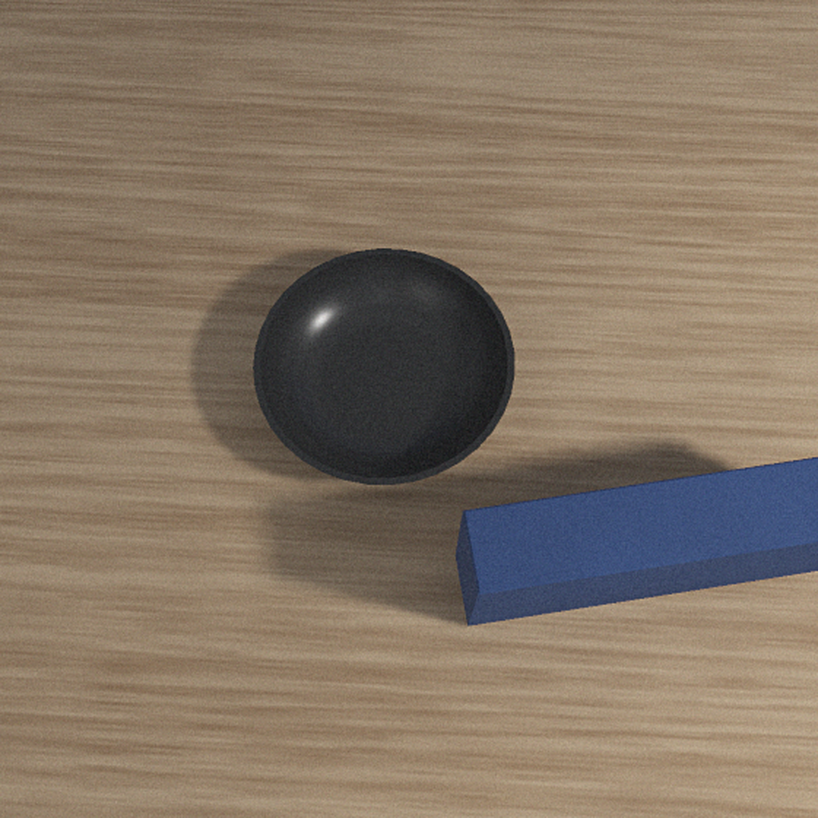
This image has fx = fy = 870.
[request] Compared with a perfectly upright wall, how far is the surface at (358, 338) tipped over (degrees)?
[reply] 89
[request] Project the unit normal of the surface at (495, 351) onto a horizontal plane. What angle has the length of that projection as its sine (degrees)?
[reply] 59
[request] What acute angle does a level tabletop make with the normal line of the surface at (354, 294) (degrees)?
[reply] 47
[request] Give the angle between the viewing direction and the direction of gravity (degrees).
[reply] 23
